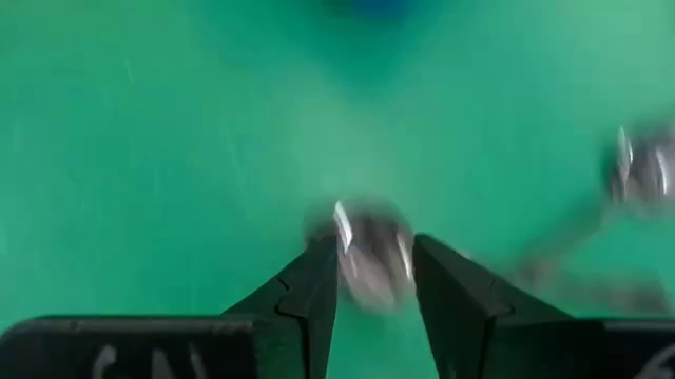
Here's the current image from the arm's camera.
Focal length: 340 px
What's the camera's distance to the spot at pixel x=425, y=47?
About 18.5 centimeters.

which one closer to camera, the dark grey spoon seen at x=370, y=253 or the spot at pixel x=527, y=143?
The dark grey spoon seen at x=370, y=253.

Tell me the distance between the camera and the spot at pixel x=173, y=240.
About 14.6 centimeters.

